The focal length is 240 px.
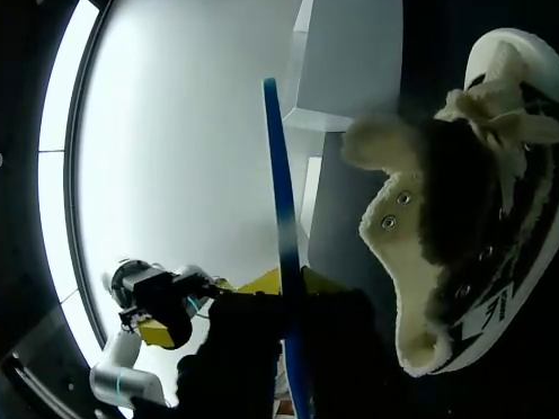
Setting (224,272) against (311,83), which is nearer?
(311,83)

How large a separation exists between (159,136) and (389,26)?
4.922ft

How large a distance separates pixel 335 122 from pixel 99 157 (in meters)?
1.782

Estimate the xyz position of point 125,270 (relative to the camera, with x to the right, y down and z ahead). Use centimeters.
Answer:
(-24.2, 10.3, 30.9)

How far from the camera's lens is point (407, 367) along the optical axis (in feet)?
0.443

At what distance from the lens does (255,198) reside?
5.002 feet

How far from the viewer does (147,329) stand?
0.583ft

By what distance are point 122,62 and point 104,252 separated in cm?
148.7

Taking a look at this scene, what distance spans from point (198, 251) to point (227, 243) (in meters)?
0.216

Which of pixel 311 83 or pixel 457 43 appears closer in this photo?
pixel 457 43

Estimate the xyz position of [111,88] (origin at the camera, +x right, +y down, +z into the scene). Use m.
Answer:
(-1.268, -0.840, 1.249)

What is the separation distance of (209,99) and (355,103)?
4.328 ft

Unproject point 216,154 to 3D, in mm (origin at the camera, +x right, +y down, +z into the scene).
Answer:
(-397, -337, 1432)

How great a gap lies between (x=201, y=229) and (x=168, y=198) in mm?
303

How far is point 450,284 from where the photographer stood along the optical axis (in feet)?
0.242

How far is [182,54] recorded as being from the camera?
1236 mm

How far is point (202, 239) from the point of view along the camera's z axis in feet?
5.129

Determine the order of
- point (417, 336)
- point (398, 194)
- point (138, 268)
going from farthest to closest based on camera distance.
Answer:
1. point (138, 268)
2. point (417, 336)
3. point (398, 194)

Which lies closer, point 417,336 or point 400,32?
point 417,336

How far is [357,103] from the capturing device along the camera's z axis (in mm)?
268

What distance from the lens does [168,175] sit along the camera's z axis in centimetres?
143.9

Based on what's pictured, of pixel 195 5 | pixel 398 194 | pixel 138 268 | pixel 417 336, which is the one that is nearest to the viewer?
pixel 398 194

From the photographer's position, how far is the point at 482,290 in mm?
72
